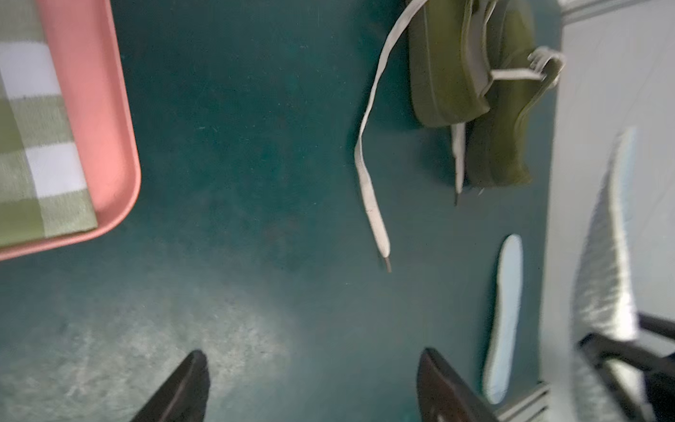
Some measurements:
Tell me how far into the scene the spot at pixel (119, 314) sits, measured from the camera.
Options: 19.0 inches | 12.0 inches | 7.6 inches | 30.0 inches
7.6 inches

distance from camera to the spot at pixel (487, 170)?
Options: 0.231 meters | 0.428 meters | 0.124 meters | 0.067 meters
0.428 meters

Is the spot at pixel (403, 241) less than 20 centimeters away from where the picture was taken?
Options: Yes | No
No

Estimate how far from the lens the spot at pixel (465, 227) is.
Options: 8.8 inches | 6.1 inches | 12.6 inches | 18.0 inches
18.0 inches

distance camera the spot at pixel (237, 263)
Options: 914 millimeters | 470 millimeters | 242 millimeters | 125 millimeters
242 millimeters

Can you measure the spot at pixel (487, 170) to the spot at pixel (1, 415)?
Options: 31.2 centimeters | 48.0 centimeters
48.0 centimeters

